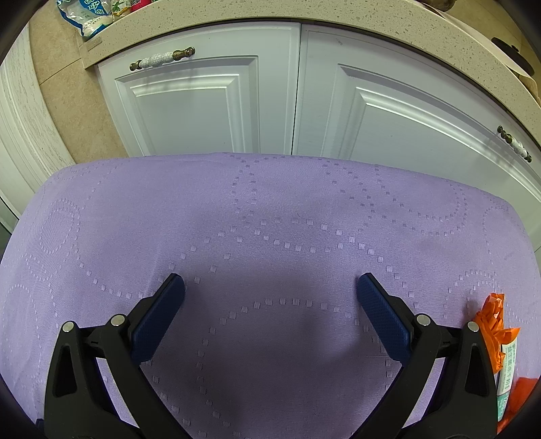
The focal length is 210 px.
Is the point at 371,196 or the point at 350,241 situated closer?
the point at 350,241

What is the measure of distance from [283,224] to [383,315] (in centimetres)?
7.7

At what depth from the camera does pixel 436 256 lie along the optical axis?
11.0 cm

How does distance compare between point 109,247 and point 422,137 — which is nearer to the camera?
point 109,247

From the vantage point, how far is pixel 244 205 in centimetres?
13.3

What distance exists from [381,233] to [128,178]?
0.676 feet

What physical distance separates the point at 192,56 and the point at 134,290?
0.283 m

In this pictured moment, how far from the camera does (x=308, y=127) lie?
283 mm

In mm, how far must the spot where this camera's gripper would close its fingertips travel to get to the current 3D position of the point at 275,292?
27

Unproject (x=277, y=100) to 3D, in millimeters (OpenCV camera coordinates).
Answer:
(8, -157, 247)

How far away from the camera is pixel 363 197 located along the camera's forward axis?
0.140m

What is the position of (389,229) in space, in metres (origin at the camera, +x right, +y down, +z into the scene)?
(0.079, 0.008, 0.124)

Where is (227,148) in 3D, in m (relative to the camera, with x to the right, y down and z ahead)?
(-0.074, -0.117, 0.331)

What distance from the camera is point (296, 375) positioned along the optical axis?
0.077 metres

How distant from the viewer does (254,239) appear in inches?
4.70

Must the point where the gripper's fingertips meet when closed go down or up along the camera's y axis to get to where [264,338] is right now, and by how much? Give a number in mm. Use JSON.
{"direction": "down", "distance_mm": 22}

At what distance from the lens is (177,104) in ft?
0.893

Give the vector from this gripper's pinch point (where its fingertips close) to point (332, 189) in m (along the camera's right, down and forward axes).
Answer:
(0.043, -0.057, 0.014)

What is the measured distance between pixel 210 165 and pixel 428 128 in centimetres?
30.0

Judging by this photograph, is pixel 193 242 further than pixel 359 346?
Yes

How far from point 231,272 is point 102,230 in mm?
108

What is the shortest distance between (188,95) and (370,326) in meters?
0.346

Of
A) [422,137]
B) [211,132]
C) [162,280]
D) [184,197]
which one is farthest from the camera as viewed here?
[211,132]

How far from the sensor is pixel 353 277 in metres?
0.106

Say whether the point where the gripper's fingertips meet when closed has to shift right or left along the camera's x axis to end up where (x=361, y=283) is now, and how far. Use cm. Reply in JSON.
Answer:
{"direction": "right", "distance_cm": 4.6}

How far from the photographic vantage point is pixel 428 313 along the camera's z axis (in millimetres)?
90

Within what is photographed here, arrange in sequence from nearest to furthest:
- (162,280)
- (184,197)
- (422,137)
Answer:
(162,280), (184,197), (422,137)
